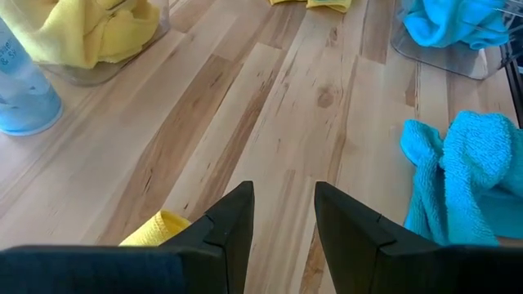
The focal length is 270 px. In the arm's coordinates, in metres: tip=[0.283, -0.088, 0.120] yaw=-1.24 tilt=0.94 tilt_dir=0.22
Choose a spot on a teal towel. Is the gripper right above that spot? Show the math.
Teal towel: pixel (466, 209)
Going straight down, the gripper lands at: (252, 259)
Error right in the image ≈ 0.161 m
Error up in the image ≈ 0.029 m
Image right, in the arm's axes = (cos(yaw), sin(yaw)) = (cos(-1.24), sin(-1.24)) = (0.325, -0.946)
Image up, in the arm's axes = (-sin(yaw), cos(yaw)) = (0.946, 0.325)
Move = error right × image right + error up × image up = 0.161 × (0.325, -0.946) + 0.029 × (0.946, 0.325) = (0.080, -0.143) m
Target = tip + move = (0.283, -0.088) + (0.080, -0.143) = (0.363, -0.231) m
Distance to move = √(0.080² + (-0.143)²) = 0.164 m
Lined up (within 0.02 m)? 0.164 ≥ 0.02, so no
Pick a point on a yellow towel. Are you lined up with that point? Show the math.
Yellow towel: pixel (75, 33)
Going straight down, the gripper lands at: (252, 259)
Error right in the image ≈ -0.185 m
Error up in the image ≈ 0.191 m
Image right, in the arm's axes = (cos(yaw), sin(yaw)) = (cos(-1.24), sin(-1.24)) = (0.325, -0.946)
Image up, in the arm's axes = (-sin(yaw), cos(yaw)) = (0.946, 0.325)
Move = error right × image right + error up × image up = -0.185 × (0.325, -0.946) + 0.191 × (0.946, 0.325) = (0.121, 0.237) m
Target = tip + move = (0.283, -0.088) + (0.121, 0.237) = (0.404, 0.149) m
Distance to move = √(0.121² + 0.237²) = 0.266 m
Lined up (within 0.02 m)? 0.266 ≥ 0.02, so no
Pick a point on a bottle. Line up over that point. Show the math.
Bottle: pixel (29, 99)
Going straight down, the gripper lands at: (252, 259)
Error right in the image ≈ -0.200 m
Error up in the image ≈ 0.116 m
Image right, in the arm's axes = (cos(yaw), sin(yaw)) = (cos(-1.24), sin(-1.24)) = (0.325, -0.946)
Image up, in the arm's axes = (-sin(yaw), cos(yaw)) = (0.946, 0.325)
Move = error right × image right + error up × image up = -0.200 × (0.325, -0.946) + 0.116 × (0.946, 0.325) = (0.045, 0.227) m
Target = tip + move = (0.283, -0.088) + (0.045, 0.227) = (0.328, 0.139) m
Distance to move = √(0.045² + 0.227²) = 0.231 m
Already lined up (within 0.02 m)? 0.231 ≥ 0.02, so no
